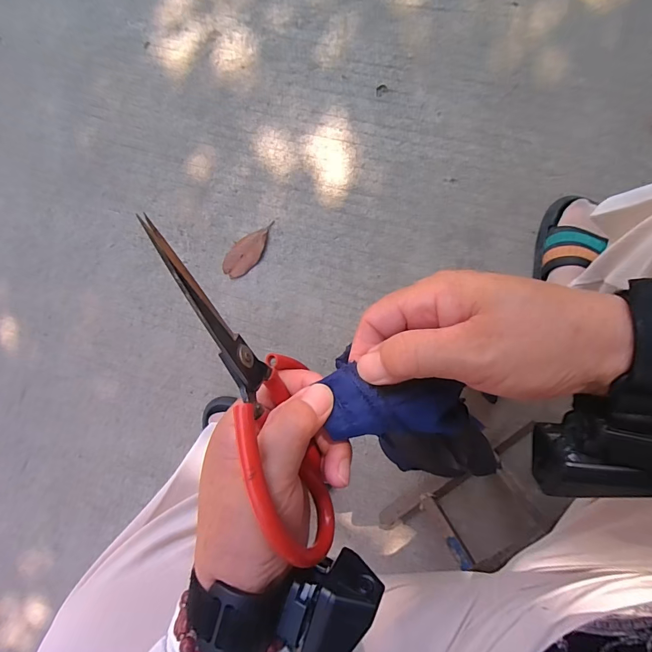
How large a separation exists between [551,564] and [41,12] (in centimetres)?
135.7

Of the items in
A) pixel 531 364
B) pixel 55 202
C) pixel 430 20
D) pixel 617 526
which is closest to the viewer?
pixel 531 364

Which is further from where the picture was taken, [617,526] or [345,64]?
[345,64]

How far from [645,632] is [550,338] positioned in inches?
8.37

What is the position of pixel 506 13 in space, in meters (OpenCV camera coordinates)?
(0.325, -0.562, 0.686)

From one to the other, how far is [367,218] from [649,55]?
1.799 feet

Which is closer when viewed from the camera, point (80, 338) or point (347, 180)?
point (347, 180)

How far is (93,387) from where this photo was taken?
82.5cm

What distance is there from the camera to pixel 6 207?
33.18 inches

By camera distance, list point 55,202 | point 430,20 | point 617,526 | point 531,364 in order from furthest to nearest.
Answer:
point 55,202 → point 430,20 → point 617,526 → point 531,364

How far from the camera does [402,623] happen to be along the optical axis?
328mm

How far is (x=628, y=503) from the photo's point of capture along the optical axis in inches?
11.39

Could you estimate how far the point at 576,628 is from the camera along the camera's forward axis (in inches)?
9.59

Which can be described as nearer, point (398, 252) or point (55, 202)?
point (398, 252)

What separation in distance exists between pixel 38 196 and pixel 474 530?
1.11 m

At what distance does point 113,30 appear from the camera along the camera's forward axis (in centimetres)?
83.0

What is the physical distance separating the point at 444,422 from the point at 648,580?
0.19 metres

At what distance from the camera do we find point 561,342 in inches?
6.33

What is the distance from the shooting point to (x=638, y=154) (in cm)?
64.9

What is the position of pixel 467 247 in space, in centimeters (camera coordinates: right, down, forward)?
(26.0, -14.4, 70.1)

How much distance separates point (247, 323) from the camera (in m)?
0.76

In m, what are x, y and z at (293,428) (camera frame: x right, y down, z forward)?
(-0.016, 0.049, 0.183)

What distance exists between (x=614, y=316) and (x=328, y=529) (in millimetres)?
182
